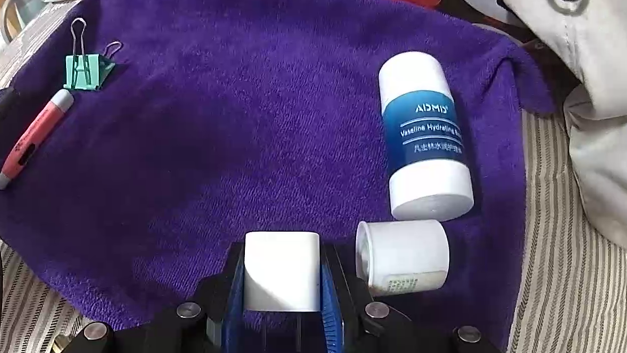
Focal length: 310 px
(1) Sweeping across the picture rightward, which of the small white jar near (401,255) or the white plug near (281,271) gets touched first?
Solution: the white plug
(2) In the camera's image, would moving the white plug near (281,271) straight to the left head it toward the small white jar near (401,255)?
Solution: no
